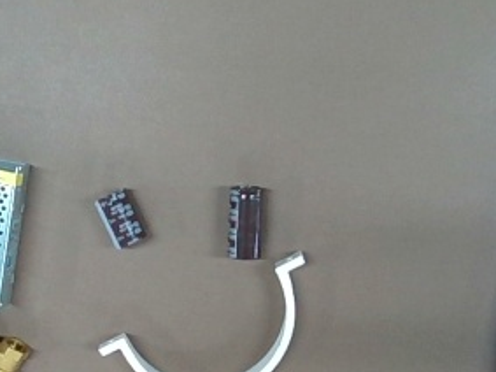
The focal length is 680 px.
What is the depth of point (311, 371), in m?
0.627
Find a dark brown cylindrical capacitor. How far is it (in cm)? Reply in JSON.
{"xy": [244, 199], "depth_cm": 57.6}
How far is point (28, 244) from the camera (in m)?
0.615
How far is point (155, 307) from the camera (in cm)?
62.1
